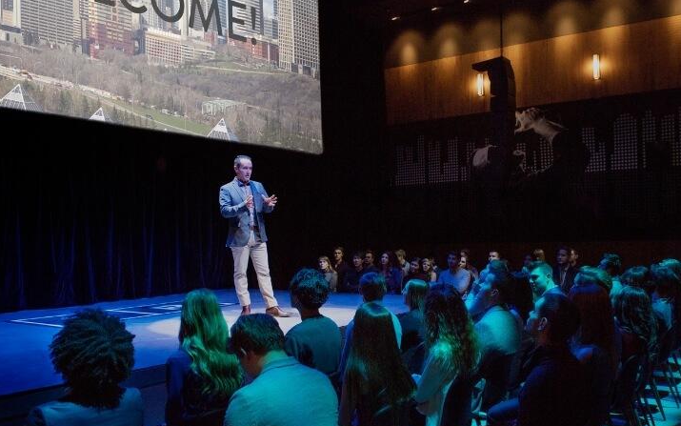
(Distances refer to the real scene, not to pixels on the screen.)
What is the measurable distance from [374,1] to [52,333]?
7.57 metres

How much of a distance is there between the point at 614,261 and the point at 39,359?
513cm

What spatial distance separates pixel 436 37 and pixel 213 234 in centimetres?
546

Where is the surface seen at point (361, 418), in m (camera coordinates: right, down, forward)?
(0.08, 0.79, 2.36)

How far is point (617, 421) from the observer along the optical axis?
4.17m

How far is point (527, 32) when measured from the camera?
10874 millimetres

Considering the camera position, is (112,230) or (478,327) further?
(112,230)

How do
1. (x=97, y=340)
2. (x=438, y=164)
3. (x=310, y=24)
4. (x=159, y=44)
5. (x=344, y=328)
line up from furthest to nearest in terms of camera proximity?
(x=438, y=164), (x=310, y=24), (x=159, y=44), (x=344, y=328), (x=97, y=340)

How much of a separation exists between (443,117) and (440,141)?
511mm

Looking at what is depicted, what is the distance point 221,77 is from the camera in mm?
6929

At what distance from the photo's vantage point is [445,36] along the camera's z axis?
1153cm

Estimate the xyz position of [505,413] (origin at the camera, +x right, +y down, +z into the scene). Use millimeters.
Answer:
(753, 914, 2836)

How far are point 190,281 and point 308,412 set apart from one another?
900 centimetres

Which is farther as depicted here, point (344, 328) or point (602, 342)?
point (344, 328)

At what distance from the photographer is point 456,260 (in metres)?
7.82

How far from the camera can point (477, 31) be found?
441 inches

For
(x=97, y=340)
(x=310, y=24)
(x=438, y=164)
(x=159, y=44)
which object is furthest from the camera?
(x=438, y=164)

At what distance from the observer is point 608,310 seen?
110 inches

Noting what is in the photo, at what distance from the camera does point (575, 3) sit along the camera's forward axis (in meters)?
10.4

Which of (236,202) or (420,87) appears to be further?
(420,87)

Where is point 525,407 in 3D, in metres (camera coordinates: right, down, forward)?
(0.60, 0.63, 2.02)

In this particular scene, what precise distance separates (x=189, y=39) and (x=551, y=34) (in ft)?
22.0

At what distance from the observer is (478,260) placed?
1051 centimetres
